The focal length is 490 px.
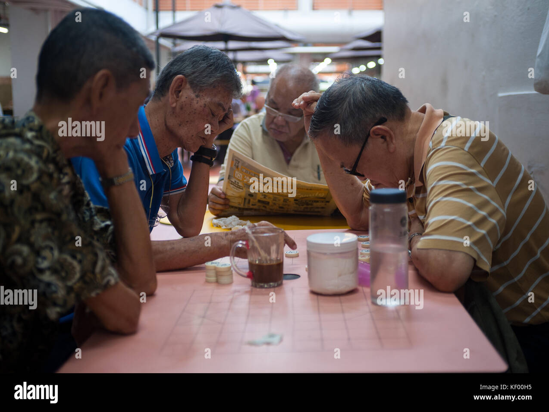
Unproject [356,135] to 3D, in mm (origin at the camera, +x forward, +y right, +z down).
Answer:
(1608, 266, -230)

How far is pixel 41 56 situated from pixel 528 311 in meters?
1.52

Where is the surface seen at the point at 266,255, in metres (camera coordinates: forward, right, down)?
(1.40, -0.02, 0.14)

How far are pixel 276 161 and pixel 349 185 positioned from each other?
0.99m

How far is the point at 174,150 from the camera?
2.15 meters

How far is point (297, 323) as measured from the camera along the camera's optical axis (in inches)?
45.5

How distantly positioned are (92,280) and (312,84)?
229 centimetres

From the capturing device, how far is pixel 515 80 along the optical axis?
8.81ft

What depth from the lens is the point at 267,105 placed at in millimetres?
3076

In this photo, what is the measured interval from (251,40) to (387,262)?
19.7 feet

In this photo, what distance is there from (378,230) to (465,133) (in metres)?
0.54

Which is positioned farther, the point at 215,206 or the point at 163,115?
the point at 215,206

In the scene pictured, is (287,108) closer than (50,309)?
No

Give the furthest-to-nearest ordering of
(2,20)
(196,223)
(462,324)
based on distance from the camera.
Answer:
(2,20), (196,223), (462,324)

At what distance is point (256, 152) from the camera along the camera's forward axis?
10.3ft

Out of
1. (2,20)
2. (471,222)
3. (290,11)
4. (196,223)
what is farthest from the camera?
(290,11)

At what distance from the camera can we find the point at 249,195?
255cm

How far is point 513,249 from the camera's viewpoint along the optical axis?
155cm

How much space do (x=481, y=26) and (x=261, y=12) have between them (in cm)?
1167

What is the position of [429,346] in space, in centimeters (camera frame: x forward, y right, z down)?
(103, 32, 29)

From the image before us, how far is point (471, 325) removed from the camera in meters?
1.13

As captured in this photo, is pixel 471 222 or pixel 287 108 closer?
pixel 471 222

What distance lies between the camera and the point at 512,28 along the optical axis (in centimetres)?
270
